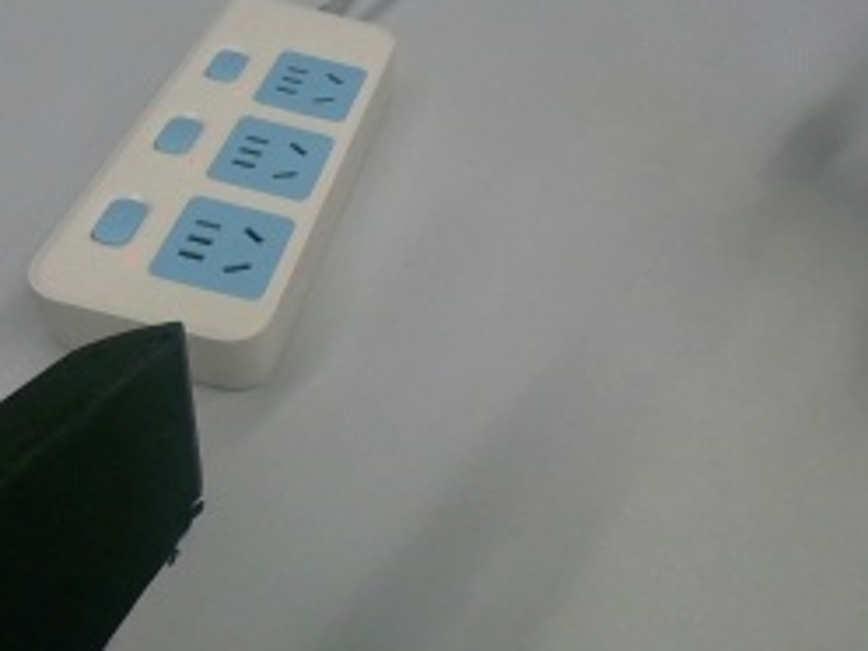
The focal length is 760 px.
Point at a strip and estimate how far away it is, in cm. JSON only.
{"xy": [222, 183], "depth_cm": 24.7}
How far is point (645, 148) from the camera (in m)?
0.35
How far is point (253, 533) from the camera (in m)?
0.21
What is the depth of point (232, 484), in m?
0.22
